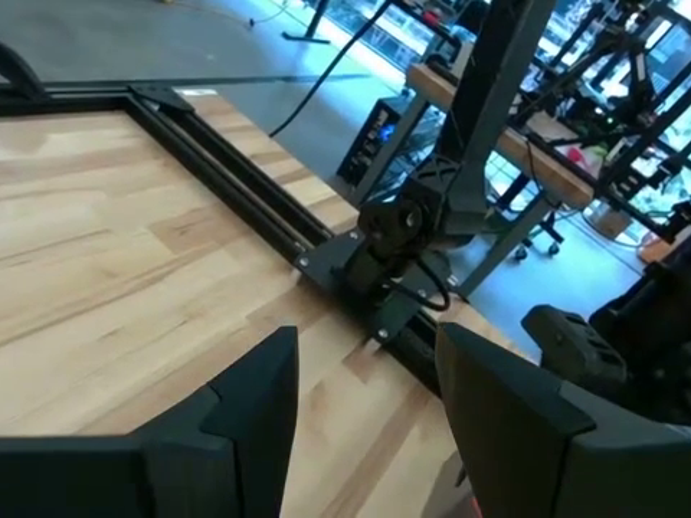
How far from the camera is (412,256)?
0.453 m

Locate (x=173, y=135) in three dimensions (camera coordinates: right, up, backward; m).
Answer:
(-0.208, 0.149, -0.555)

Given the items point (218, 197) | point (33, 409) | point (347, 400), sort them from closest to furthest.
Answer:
point (33, 409), point (347, 400), point (218, 197)

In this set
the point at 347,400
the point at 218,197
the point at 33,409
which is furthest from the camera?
the point at 218,197

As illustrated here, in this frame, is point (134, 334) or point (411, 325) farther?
point (411, 325)

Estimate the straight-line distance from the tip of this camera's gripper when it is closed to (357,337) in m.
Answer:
0.366

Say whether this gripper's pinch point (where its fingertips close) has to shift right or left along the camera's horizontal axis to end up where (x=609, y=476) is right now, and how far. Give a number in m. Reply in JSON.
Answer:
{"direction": "right", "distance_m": 0.024}

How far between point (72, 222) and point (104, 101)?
211 millimetres

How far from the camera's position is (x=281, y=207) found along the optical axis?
1.811 ft

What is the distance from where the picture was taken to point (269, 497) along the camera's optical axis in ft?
0.245

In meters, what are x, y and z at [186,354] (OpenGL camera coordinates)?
(-0.124, -0.075, -0.357)

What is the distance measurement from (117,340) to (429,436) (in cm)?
27.4

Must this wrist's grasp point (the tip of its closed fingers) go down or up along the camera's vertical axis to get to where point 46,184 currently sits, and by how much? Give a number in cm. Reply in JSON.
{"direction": "up", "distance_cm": 9.1}

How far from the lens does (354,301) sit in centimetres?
46.6

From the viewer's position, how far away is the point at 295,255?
498 millimetres

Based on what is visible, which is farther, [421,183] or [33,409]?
[421,183]

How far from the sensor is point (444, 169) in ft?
1.410

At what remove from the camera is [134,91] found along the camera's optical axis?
1.905ft

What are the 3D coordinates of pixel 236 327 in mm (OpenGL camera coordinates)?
(-95, -60, -401)

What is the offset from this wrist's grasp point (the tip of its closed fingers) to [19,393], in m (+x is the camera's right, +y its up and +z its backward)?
(-0.211, -0.065, -0.172)

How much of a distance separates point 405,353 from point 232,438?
0.417 m

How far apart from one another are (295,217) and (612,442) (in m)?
0.505

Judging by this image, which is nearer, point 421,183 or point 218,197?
point 421,183

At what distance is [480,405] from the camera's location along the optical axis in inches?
3.28

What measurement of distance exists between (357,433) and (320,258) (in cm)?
18.4

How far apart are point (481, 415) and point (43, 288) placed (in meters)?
0.367

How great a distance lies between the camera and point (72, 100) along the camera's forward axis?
0.508m
